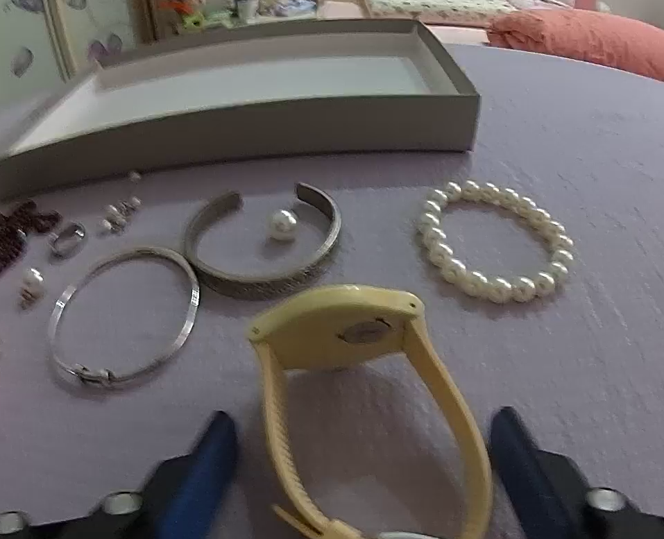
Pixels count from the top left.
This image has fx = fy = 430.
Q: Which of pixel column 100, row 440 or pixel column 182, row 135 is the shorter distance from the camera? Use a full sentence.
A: Depth-wise, of pixel column 100, row 440 and pixel column 182, row 135, the nearer is pixel column 100, row 440.
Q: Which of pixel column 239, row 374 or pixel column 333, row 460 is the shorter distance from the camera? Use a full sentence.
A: Depth-wise, of pixel column 239, row 374 and pixel column 333, row 460, the nearer is pixel column 333, row 460.
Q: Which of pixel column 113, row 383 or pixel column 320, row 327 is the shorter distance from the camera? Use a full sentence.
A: Depth-wise, of pixel column 113, row 383 and pixel column 320, row 327, the nearer is pixel column 320, row 327.
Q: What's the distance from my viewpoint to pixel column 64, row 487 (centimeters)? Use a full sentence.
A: In this image, the depth of pixel column 64, row 487 is roughly 10.7 cm.
